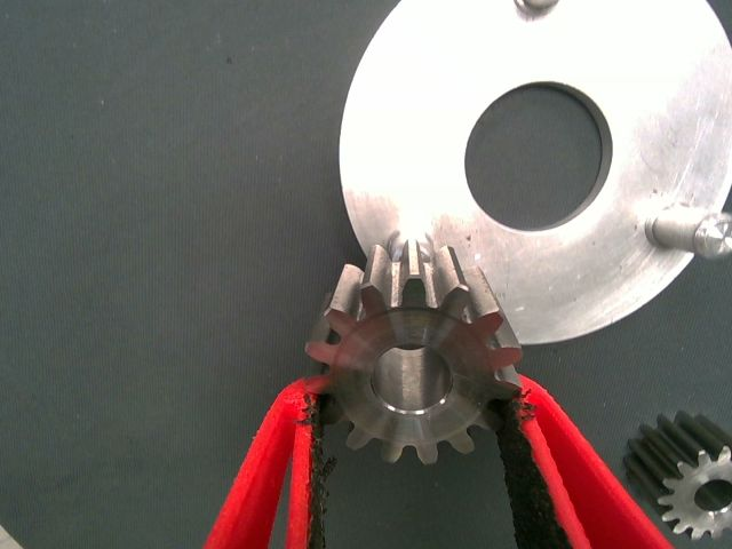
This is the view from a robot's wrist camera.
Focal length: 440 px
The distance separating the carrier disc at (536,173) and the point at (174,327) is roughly 0.151 m.
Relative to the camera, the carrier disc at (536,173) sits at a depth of 0.158 m.
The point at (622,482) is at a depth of 0.189 m.
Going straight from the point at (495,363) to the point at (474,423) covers 0.014 m.
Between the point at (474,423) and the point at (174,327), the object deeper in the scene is the point at (174,327).
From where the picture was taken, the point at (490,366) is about 0.081 m away.
